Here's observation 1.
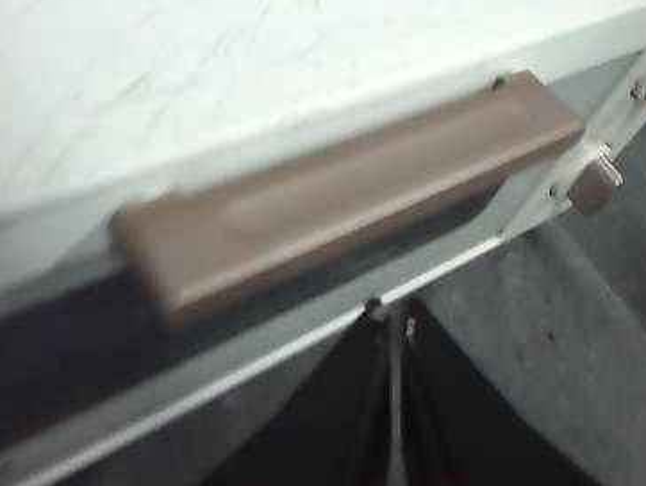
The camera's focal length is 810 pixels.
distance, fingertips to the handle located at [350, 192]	6.5 cm
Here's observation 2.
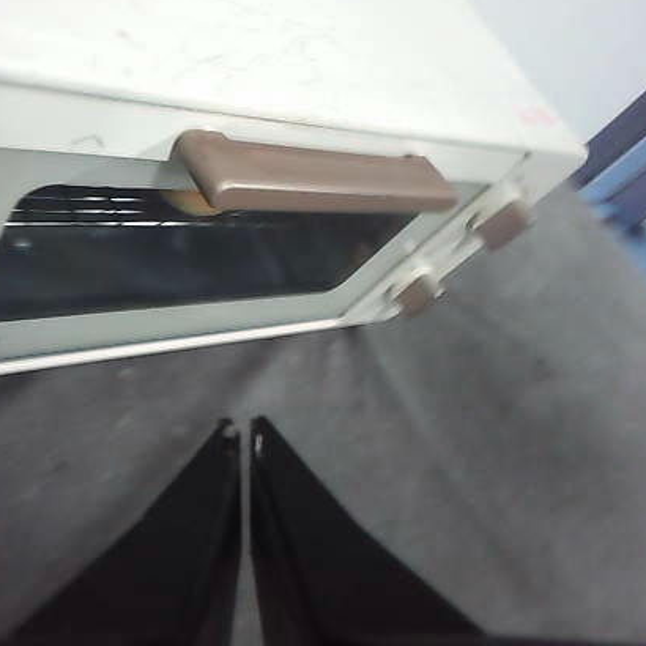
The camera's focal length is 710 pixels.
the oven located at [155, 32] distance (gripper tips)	14.3 cm
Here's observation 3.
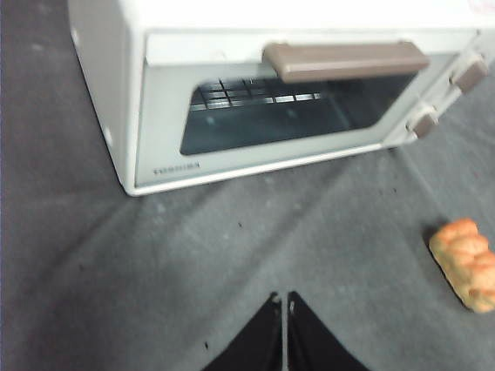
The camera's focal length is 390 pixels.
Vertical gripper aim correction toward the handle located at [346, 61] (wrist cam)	up
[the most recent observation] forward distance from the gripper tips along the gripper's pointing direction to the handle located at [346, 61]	17.0 cm
